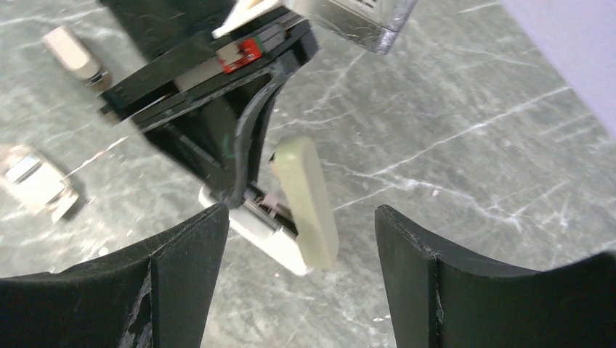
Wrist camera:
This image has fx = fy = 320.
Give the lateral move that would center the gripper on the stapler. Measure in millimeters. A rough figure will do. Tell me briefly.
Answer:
29 millimetres to the left to line up with the stapler.
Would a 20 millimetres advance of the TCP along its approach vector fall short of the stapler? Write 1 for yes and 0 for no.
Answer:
1
